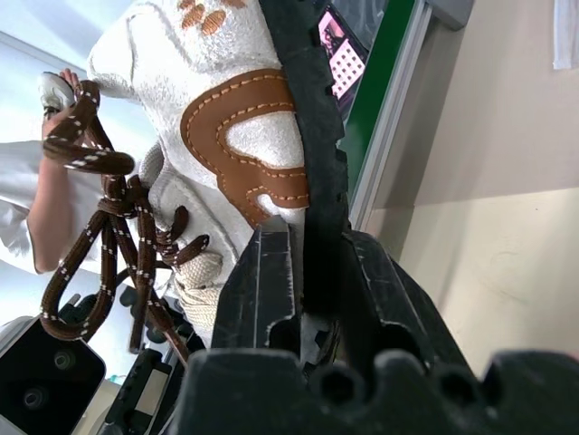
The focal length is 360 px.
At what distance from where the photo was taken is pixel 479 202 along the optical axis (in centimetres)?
30.9

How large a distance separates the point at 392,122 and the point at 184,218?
324mm

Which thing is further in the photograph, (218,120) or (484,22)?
(484,22)

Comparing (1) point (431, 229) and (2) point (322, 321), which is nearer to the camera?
(2) point (322, 321)

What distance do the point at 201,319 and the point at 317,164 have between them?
8.2 centimetres

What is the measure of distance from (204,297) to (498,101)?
1.097ft

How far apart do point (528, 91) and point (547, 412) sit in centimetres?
33.4

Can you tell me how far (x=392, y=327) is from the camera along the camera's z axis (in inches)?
2.55

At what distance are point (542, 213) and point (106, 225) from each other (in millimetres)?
278

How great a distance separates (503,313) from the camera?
0.251 meters

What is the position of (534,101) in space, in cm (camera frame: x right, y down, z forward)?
(20.7, -9.4, 29.5)

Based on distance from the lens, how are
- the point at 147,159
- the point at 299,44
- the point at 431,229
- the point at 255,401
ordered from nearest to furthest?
the point at 255,401 → the point at 299,44 → the point at 147,159 → the point at 431,229

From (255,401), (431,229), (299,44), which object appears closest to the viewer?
(255,401)

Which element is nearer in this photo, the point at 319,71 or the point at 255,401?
the point at 255,401

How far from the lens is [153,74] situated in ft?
0.333

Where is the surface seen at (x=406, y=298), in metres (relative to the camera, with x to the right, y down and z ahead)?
(0.024, 0.017, 0.070)

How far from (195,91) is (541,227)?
0.852 ft

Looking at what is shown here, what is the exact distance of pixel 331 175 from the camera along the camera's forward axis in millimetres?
94

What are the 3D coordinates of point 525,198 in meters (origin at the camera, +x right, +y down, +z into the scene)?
(0.182, -0.012, 0.269)

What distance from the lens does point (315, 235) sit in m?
0.097

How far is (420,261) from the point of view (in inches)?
13.73

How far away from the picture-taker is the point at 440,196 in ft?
1.180

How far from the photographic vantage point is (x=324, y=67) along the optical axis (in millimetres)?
86
